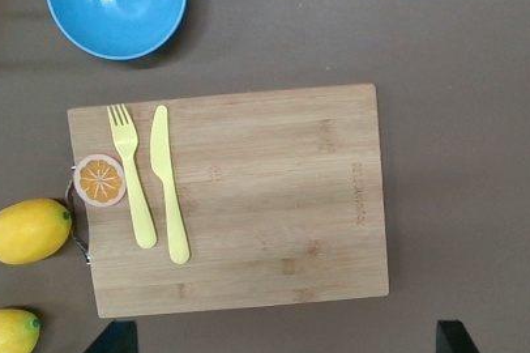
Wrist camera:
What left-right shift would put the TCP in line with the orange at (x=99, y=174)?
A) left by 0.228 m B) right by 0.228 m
A
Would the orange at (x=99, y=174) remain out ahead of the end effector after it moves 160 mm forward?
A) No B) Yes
B
